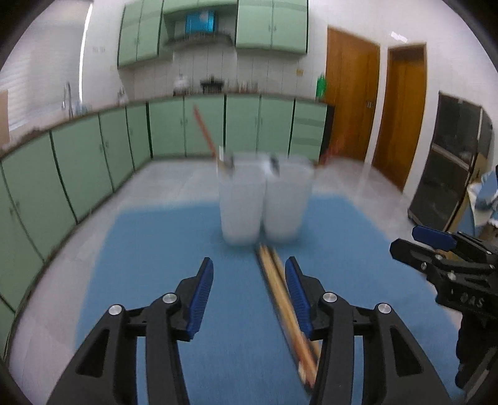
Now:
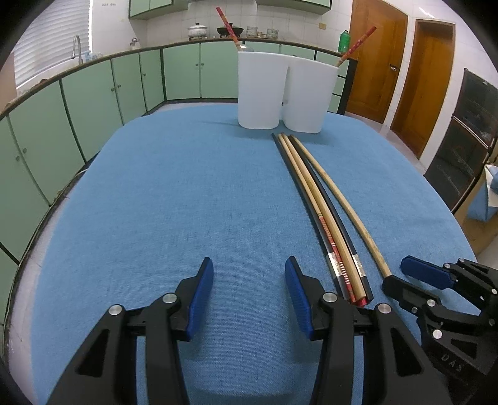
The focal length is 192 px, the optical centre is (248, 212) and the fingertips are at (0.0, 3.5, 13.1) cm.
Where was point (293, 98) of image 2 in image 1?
[271, 208]
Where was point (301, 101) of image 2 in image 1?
[279, 210]
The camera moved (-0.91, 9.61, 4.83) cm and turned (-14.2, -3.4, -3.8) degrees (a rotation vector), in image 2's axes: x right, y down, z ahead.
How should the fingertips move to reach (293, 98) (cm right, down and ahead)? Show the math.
Match in image 1: (271, 208)
Lens distortion: too large to triangulate
Depth ≈ 24.4 cm
Right of the camera ≈ 6.7 cm
Down from the camera ≈ -17.0 cm
From the fingertips = (right, down, depth) - fingertips = (6.7, -17.0, 24.4) - (0.0, 3.5, 13.1) = (6.7, -20.5, 11.3) cm
Between the fingers? no
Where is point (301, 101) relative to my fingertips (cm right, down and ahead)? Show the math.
Match in image 1: (279, 210)
Lens distortion: too large to triangulate
Depth ≈ 24.4 cm
Right of the camera ≈ 7.9 cm
Down from the camera ≈ -16.6 cm
From the fingertips = (right, down, depth) - fingertips = (7.9, -16.6, 24.4) - (0.0, 3.5, 13.1) = (7.9, -20.1, 11.3) cm
Between the fingers? no
